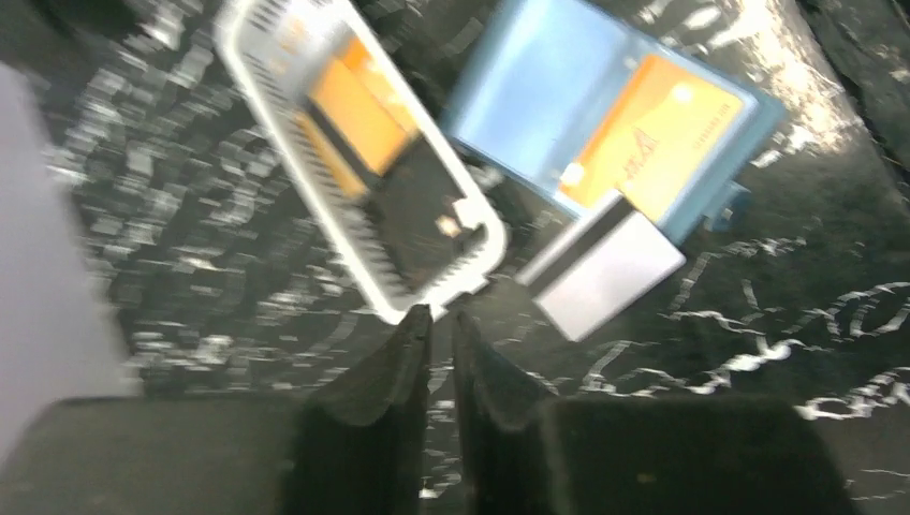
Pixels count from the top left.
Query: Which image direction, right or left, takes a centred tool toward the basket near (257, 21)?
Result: Left.
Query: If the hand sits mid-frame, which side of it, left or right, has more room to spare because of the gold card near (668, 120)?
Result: Left.
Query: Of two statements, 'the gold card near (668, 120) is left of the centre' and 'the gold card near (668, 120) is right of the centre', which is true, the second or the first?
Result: The second.
